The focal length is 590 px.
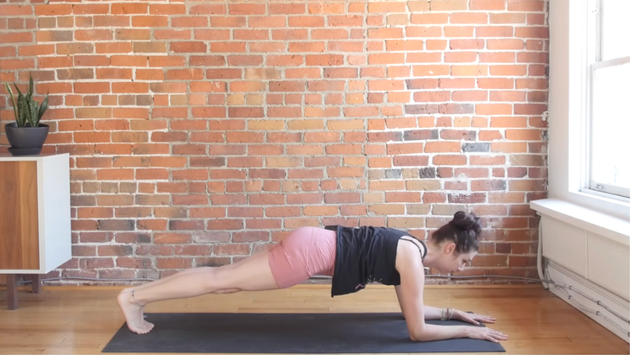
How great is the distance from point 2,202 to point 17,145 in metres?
0.38

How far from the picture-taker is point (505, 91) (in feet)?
13.8

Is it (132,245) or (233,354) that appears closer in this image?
(233,354)

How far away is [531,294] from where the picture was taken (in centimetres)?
409

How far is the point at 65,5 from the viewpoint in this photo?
4.17m

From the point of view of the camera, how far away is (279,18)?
4.16 metres

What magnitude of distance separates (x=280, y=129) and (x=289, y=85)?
32cm

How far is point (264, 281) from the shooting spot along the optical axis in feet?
10.2

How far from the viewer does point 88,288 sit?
4.24 m

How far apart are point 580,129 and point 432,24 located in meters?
1.23

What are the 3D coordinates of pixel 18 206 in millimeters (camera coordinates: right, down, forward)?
(-1887, 181, 3752)

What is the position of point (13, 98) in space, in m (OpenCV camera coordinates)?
(-1.99, -0.52, 3.89)

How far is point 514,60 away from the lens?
4.19 metres

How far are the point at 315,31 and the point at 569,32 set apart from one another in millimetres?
1698

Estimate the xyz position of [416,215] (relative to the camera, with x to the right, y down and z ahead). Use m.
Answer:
(0.73, 0.27, 4.27)

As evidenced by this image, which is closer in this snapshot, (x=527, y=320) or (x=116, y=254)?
(x=527, y=320)

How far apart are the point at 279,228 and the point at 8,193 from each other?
5.87 ft

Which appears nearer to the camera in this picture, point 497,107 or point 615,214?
point 615,214

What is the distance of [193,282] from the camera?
314 cm

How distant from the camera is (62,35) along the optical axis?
4.19m

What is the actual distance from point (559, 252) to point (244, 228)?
7.09ft
